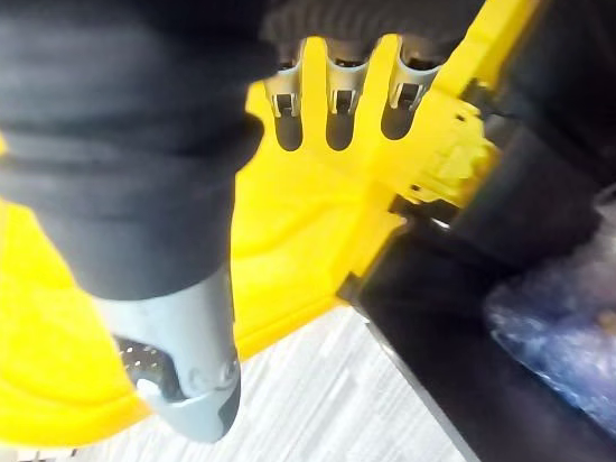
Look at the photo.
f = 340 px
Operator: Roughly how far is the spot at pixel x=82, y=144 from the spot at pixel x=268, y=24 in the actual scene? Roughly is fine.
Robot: 0.05 metres
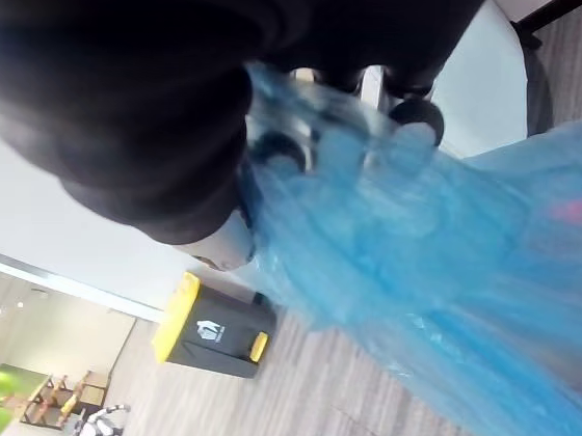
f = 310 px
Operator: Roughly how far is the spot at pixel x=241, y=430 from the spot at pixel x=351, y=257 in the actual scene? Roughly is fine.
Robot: 1.42 metres
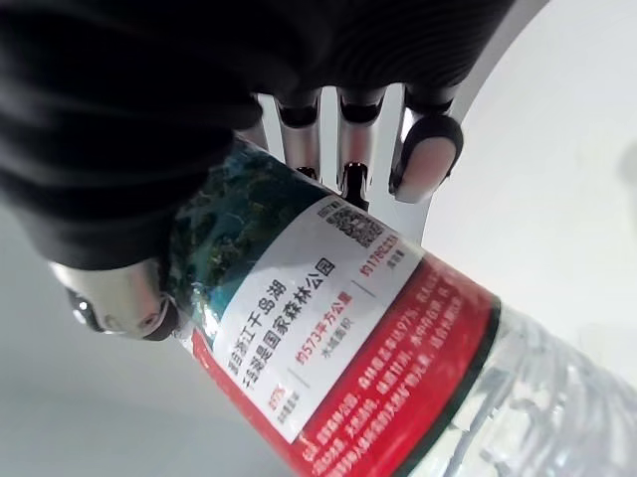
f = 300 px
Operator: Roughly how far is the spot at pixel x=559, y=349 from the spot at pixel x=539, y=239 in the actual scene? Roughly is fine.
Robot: 0.27 metres
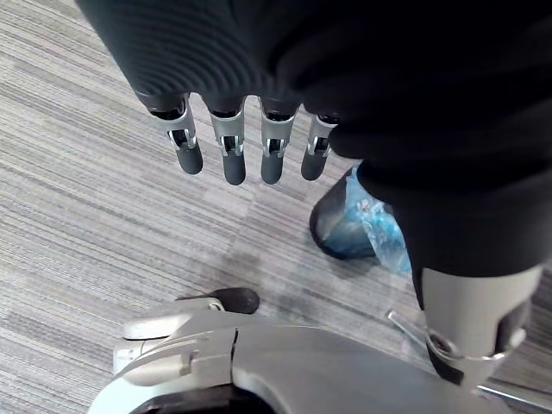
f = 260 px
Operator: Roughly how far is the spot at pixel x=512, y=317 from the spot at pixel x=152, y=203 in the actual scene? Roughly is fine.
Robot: 0.61 metres
